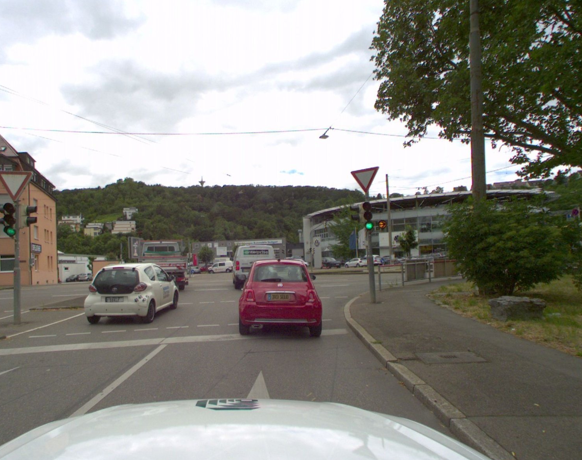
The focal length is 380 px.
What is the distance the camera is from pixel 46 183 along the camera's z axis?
46840mm

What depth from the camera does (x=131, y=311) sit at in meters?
8.03

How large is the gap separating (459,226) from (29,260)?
41.5 meters

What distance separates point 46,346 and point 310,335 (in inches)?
192

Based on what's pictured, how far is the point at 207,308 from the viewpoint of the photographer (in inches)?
431

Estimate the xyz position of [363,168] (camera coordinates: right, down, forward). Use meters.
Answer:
(2.00, -1.79, 12.10)

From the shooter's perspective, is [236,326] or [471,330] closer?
[471,330]

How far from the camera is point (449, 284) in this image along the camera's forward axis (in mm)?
15751

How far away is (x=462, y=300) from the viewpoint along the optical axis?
35.0 ft

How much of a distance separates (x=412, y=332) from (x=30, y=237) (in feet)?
145

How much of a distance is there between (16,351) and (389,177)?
56.2 m

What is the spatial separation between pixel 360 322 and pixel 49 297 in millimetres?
13016

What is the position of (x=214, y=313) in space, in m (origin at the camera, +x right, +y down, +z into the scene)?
(-2.15, 2.24, 10.07)

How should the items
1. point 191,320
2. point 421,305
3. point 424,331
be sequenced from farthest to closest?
point 421,305, point 191,320, point 424,331

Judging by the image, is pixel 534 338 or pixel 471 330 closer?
pixel 534 338

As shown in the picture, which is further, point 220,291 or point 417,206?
point 417,206

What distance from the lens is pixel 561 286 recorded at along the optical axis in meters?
13.6

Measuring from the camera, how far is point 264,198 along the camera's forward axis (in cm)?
3214

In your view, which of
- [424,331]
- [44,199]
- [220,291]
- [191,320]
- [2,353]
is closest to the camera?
[2,353]

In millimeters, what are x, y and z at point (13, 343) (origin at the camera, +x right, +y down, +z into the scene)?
(-5249, 2110, 6261)

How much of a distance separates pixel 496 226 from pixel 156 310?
28.6ft

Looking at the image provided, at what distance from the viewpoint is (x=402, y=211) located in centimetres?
8203

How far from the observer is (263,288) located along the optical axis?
23.4 ft
